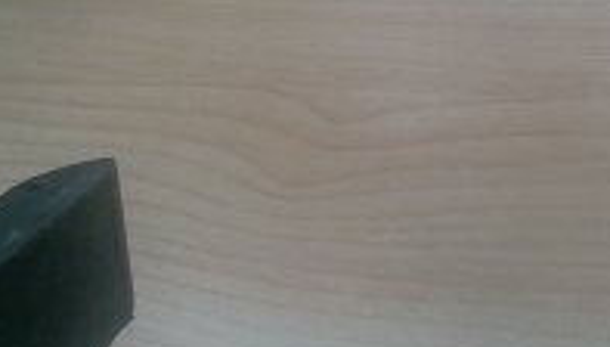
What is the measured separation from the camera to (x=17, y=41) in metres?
0.298

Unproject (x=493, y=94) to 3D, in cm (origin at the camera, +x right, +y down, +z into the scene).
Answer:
(5.4, -2.3, 18.7)

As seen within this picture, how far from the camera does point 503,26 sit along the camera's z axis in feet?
0.678

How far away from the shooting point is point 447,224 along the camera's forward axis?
16.0 centimetres

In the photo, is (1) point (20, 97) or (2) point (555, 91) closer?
(2) point (555, 91)

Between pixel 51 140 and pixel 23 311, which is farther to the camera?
pixel 51 140

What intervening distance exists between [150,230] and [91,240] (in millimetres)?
105

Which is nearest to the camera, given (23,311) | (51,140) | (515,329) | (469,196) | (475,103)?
(23,311)

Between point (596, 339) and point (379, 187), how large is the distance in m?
0.067

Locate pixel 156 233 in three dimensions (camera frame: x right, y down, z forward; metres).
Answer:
(-0.039, 0.016, 0.189)

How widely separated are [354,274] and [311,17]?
118mm

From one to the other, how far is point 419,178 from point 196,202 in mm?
63

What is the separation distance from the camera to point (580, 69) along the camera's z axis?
0.183 metres

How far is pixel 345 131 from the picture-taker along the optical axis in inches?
7.68

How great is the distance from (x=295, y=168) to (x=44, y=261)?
11.7 cm

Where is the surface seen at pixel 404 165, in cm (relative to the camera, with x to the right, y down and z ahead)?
(2.7, -0.2, 17.8)

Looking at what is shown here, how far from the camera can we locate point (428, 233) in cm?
16.0

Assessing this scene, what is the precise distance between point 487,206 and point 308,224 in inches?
1.80

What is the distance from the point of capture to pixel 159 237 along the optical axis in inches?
7.40

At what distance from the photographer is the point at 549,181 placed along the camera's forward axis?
15.9 cm

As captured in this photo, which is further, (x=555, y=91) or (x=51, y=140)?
(x=51, y=140)

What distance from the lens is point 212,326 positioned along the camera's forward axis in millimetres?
162

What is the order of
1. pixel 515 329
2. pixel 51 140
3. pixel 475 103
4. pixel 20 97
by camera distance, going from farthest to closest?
pixel 20 97
pixel 51 140
pixel 475 103
pixel 515 329
